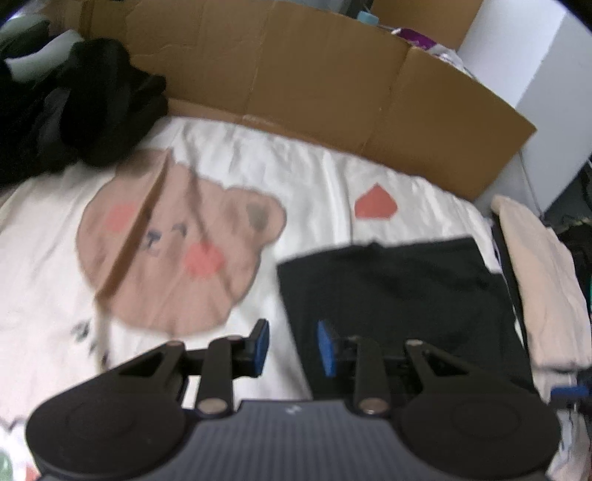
Need depth of the spot at (408, 167) from the camera.

Estimated at 15.9 inches.

From the camera, how far is the spot at (91, 194)?

Maybe 8.6 inches.

Guess how far the spot at (131, 181) is from the lens.

I'd estimate 9.5 inches.

